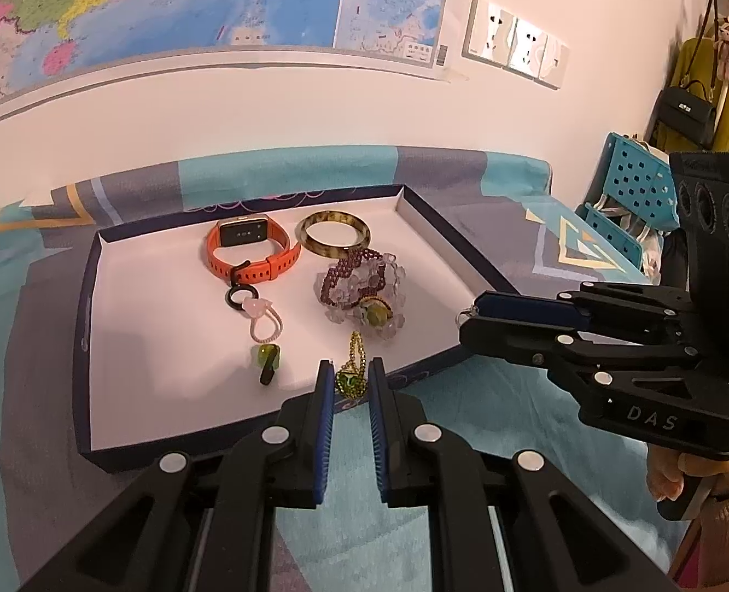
point (x=157, y=517) observed depth: 4.6 centimeters
larger camera distance point (x=219, y=423) or point (x=163, y=341): Point (x=163, y=341)
camera depth of point (x=429, y=101): 36.9 centimeters
point (x=507, y=445) depth (from camera): 18.0 centimeters
